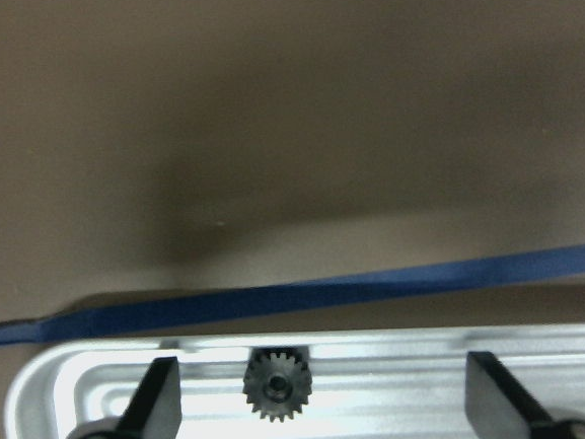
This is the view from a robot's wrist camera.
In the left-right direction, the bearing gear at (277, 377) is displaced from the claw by 0.6 in left.
